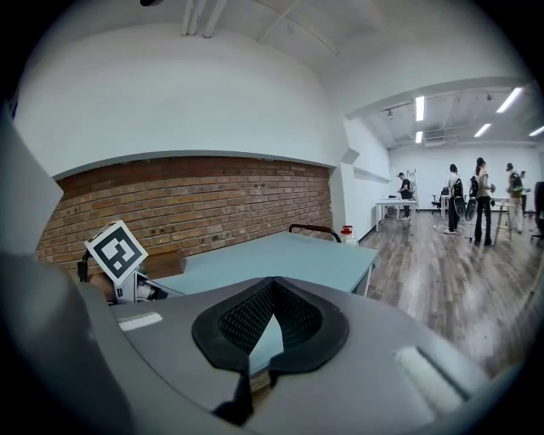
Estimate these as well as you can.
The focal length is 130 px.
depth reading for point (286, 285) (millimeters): 91
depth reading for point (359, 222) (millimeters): 2313
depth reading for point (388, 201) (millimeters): 3044
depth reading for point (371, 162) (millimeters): 2552
